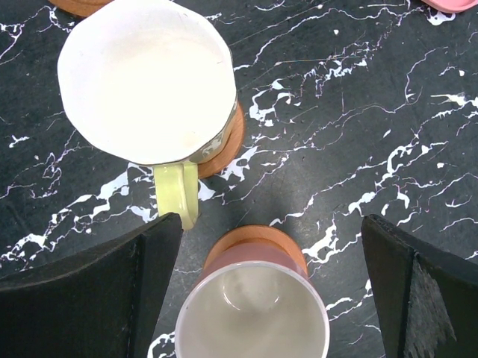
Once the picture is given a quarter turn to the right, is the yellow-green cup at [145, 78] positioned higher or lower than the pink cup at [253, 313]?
higher
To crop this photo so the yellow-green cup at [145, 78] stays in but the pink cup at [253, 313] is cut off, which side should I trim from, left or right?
right
